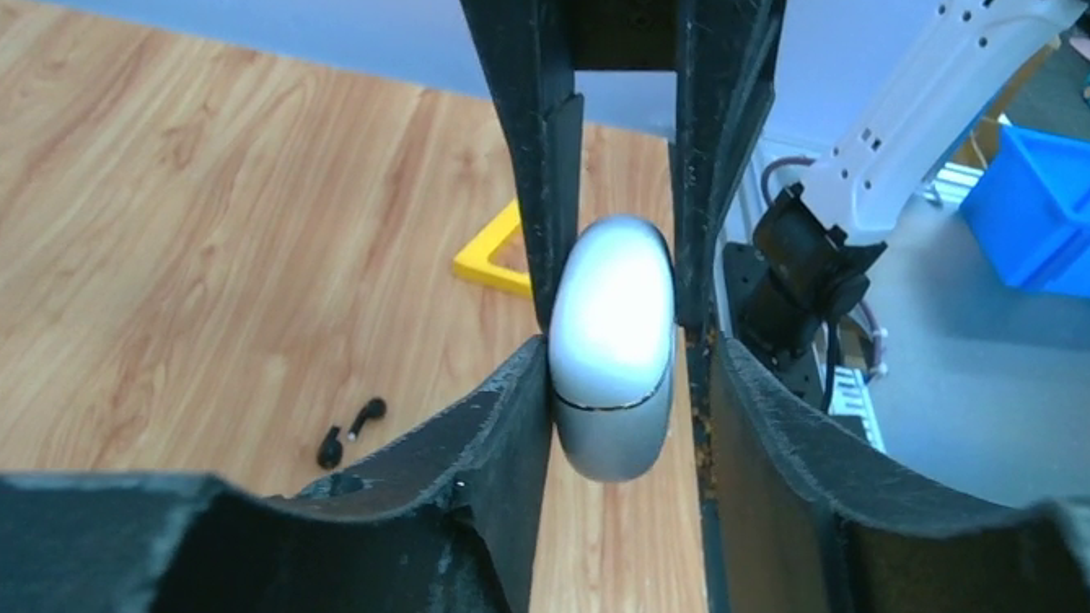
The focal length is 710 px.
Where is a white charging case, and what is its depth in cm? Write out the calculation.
Position in the image: (615, 299)
Opposite edges: (611, 217), (611, 480)
Apparent span = 480 − 217 = 263 px
True span ≈ 5.0 cm
Distance from the camera = focal length × true span / apparent span = 710 × 5.0 / 263 = 13.5 cm
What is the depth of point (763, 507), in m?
0.09
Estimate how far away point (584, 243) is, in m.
0.14
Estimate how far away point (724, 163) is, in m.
0.14
